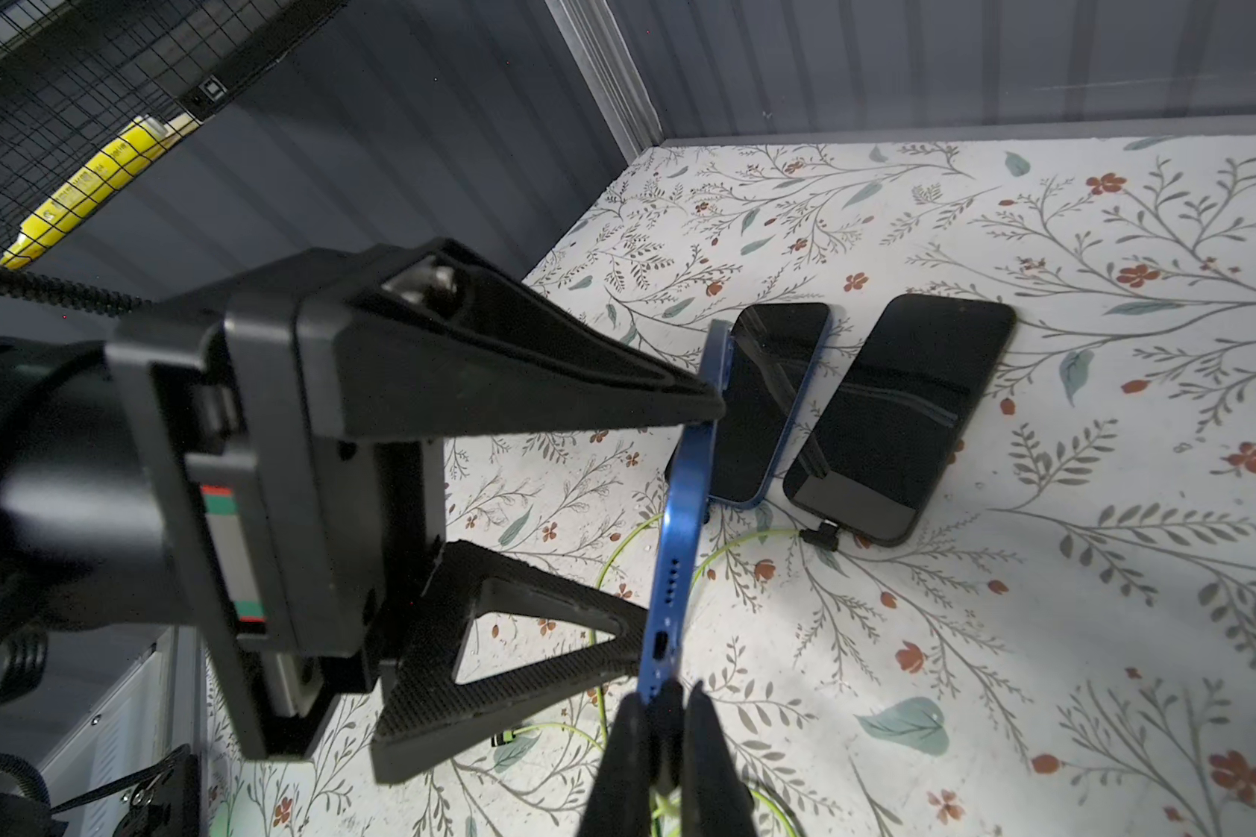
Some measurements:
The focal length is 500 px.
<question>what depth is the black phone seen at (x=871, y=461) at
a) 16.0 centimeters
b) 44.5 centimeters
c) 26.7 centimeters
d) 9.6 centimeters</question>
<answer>c) 26.7 centimeters</answer>
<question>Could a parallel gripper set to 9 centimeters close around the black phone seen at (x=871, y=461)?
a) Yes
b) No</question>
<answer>a) Yes</answer>
